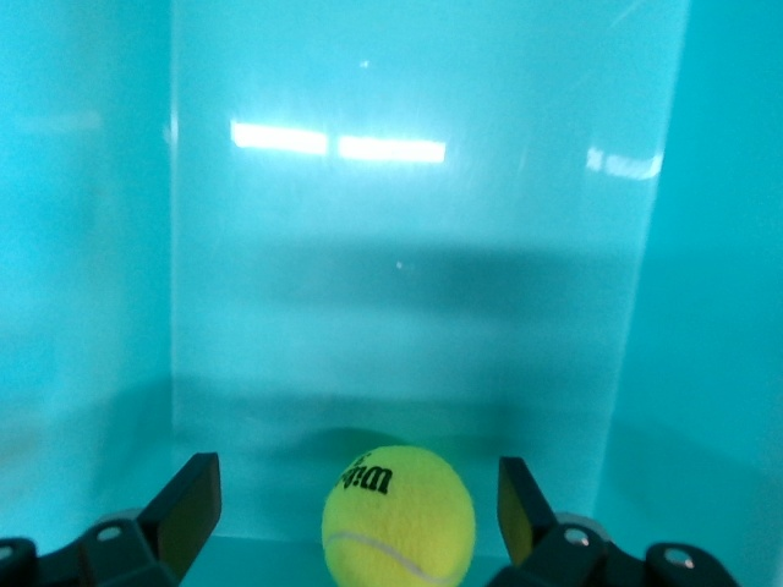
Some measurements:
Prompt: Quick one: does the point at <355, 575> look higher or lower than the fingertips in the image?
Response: lower

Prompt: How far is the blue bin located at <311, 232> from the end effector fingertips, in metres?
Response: ~0.104 metres

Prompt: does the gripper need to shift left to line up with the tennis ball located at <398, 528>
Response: no

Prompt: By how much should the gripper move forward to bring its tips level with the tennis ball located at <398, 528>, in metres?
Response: ~0.016 metres

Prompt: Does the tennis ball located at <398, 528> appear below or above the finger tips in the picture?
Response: below

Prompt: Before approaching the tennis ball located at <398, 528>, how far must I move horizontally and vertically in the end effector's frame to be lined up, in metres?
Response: 0.012 metres to the right, then 0.034 metres down

